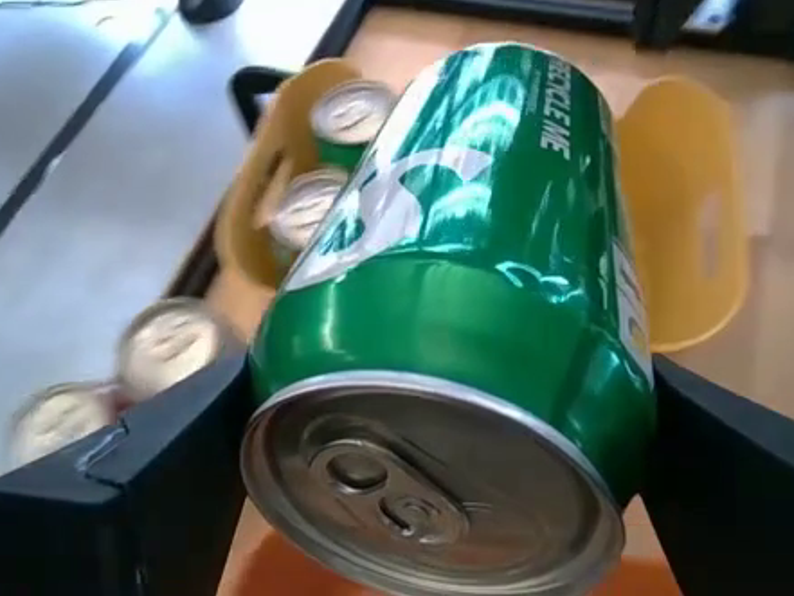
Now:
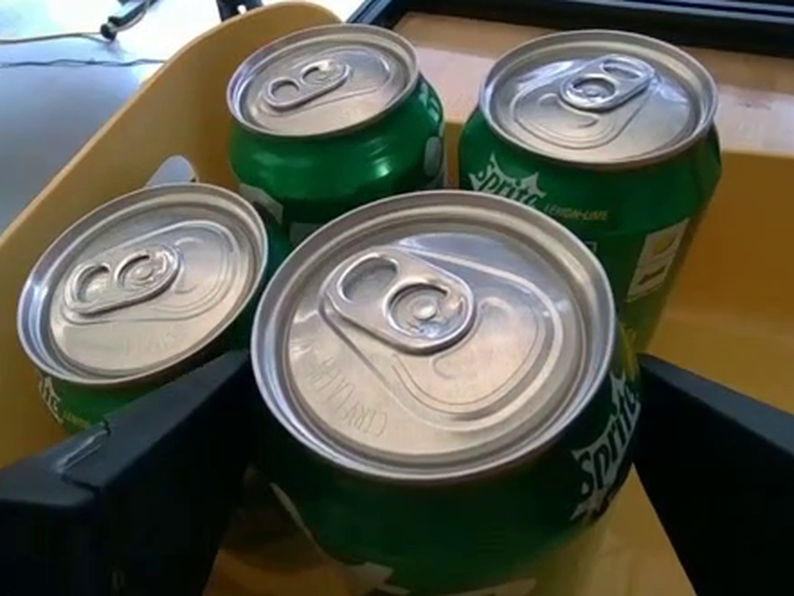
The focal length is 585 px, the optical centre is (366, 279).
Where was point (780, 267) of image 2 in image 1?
hidden
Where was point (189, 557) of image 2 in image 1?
on the gripper
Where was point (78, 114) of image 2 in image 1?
[39, 59]
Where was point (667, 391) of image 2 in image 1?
on the gripper
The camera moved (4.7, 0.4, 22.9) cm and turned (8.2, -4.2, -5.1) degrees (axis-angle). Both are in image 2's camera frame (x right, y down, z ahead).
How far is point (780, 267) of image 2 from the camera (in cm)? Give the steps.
In image 1: hidden, so can't triangulate
Estimated depth ≈ 20.8 cm
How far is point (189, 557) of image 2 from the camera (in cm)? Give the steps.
In image 1: it moves with the camera, so can't triangulate
Estimated depth ≈ 8.0 cm
